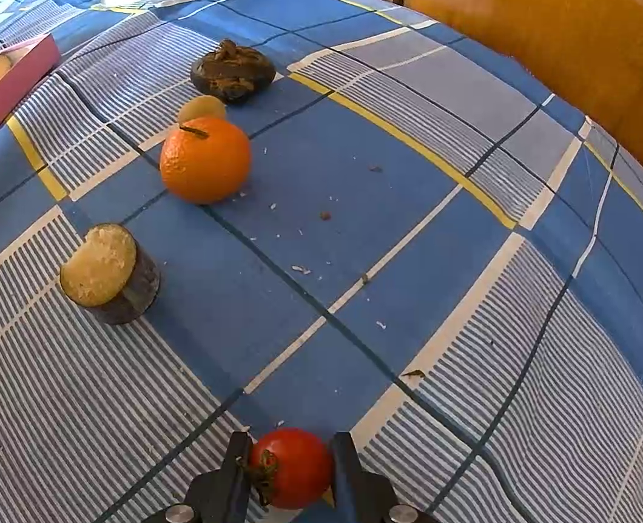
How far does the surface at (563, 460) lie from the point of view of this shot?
12.2 centimetres.

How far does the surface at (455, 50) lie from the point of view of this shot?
28.2 centimetres.

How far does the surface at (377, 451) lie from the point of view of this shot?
11.7 centimetres.

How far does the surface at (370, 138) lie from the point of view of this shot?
19.9 centimetres.

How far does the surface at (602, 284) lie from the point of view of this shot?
17.2 centimetres.

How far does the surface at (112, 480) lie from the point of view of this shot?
9.9 centimetres.

